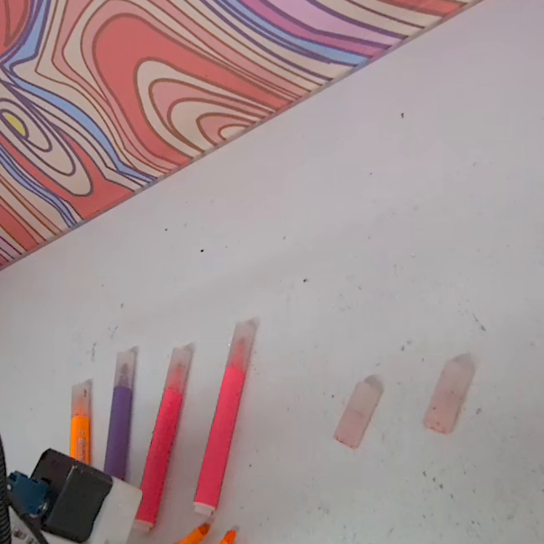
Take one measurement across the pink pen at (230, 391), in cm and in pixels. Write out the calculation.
Actual size ≈ 13.6 cm
Endpoints: (203, 514), (247, 320)
Size in pixels = sqrt((247 - 203)^2 + (514 - 320)^2) = 199 px
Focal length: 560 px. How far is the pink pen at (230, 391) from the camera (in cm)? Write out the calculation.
Distance = focal length * actual size / size in pixels = 560 * 13.6 / 199 = 38.3 cm
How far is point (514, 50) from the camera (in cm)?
43.4
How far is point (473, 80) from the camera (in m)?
0.444
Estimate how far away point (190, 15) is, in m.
0.562
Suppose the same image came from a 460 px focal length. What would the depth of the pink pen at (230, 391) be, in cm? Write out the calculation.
Distance = focal length * actual size / size in pixels = 460 * 13.6 / 199 = 31.4 cm
